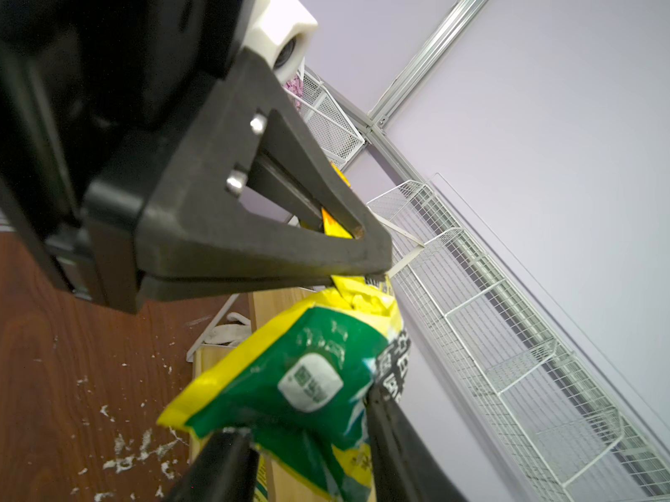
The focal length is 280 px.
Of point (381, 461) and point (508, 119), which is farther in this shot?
point (508, 119)

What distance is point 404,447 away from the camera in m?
0.064

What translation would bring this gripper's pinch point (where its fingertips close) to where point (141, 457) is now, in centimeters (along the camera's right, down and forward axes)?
(-23.5, 19.2, 24.1)

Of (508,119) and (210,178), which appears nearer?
(210,178)

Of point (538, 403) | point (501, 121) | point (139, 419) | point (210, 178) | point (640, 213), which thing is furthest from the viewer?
point (501, 121)

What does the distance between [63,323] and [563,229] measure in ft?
2.577

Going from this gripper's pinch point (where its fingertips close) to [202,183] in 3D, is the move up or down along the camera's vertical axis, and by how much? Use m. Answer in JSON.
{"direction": "up", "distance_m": 0.062}

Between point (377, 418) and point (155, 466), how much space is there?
16.37 inches

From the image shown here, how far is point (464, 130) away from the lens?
2.020 feet

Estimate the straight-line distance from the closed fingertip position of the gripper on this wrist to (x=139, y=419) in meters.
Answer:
0.395

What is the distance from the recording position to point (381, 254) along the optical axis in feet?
0.339

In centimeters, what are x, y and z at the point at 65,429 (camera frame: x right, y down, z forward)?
(-31.1, 19.2, 30.4)

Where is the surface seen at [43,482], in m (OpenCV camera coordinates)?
(-0.302, 0.223, 0.272)

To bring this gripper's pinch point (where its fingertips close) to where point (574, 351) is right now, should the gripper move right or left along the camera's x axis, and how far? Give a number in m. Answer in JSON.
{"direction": "right", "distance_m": 0.392}

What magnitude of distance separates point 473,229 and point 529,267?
113mm

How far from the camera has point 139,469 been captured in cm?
32.9

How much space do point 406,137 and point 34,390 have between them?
2.504 feet

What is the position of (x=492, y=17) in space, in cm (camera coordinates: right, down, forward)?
(31.6, -44.4, 59.1)

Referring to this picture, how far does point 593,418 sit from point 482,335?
7.10 inches

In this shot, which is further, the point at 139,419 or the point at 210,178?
the point at 139,419

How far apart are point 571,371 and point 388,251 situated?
0.550 metres

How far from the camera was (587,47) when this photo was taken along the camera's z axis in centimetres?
50.6

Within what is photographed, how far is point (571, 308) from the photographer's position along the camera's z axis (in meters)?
0.506

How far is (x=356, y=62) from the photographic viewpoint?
0.560 metres

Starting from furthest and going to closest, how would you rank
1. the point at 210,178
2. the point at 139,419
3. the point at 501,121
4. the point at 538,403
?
the point at 501,121
the point at 538,403
the point at 139,419
the point at 210,178

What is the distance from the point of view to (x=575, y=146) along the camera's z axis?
512mm

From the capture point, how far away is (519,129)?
55.9cm
